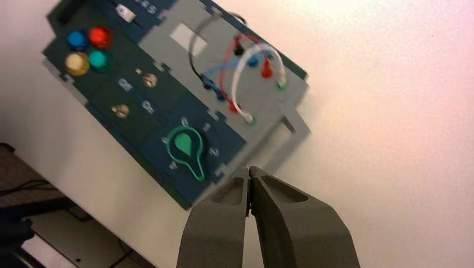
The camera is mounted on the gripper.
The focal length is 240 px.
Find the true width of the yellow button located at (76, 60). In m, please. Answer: 0.030 metres
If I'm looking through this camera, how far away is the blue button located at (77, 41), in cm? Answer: 31.4 centimetres
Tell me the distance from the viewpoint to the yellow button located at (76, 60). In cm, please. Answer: 31.1 centimetres
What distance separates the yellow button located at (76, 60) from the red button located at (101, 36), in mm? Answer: 46 millimetres
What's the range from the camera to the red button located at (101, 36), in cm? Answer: 31.0 centimetres
